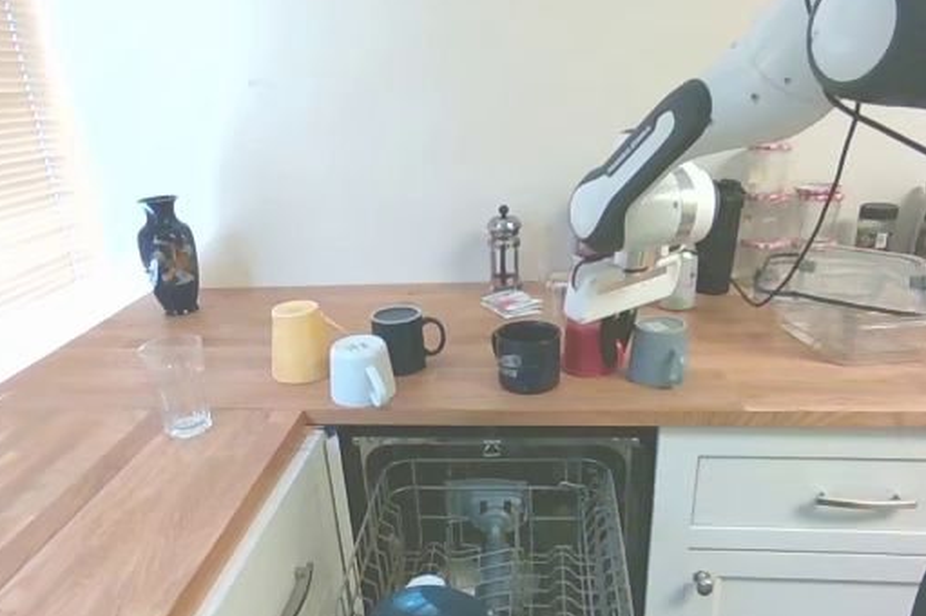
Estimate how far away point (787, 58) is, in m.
0.614
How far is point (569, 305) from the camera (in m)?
1.002
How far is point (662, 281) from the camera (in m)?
1.057
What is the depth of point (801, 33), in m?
0.594
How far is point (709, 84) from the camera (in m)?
0.686
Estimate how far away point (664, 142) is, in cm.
72.5
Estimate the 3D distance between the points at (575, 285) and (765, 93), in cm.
37.3
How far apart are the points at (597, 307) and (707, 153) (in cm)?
31.4
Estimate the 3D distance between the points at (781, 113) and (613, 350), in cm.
47.1
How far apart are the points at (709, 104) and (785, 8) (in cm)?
10.1
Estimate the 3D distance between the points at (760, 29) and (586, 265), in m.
0.385
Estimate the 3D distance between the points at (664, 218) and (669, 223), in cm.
1.1
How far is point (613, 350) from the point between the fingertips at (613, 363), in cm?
3.6
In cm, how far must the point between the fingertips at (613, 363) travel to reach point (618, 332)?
6.2
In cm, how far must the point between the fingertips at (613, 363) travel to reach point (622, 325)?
7.2
